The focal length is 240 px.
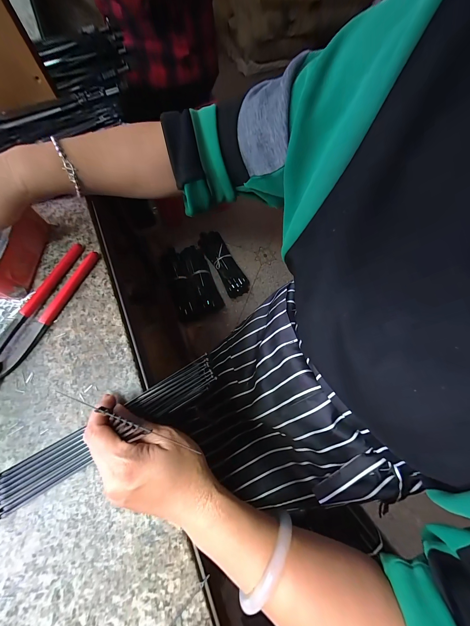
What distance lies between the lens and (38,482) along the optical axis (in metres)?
0.239

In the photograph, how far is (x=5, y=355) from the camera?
0.913ft

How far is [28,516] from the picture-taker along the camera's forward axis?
0.756ft

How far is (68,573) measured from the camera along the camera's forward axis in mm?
217

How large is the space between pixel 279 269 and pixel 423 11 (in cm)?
104.8

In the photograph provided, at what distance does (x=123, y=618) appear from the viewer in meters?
0.208

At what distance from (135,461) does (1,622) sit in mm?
191

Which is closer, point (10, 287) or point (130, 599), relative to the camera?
point (130, 599)

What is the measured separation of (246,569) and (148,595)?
0.104m

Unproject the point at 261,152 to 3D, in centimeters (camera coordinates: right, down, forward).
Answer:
(2.7, -16.3, 24.6)

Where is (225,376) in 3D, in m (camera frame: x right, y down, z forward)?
(-0.018, 0.118, 0.455)

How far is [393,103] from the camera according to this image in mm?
170

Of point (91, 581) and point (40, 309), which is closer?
point (91, 581)

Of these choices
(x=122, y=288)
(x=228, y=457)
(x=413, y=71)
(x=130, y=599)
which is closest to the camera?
(x=413, y=71)

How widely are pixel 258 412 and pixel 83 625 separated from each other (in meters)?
0.260

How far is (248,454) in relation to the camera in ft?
1.372

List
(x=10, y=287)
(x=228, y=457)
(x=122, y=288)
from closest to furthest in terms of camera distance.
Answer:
(x=10, y=287) < (x=228, y=457) < (x=122, y=288)

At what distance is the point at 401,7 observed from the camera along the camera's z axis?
0.164 m

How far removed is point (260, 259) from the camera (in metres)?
1.231

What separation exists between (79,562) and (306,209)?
39.4cm

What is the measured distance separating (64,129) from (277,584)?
1.952 feet

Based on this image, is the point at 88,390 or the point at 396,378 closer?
the point at 396,378

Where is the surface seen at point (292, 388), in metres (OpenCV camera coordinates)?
(0.077, 0.099, 0.322)
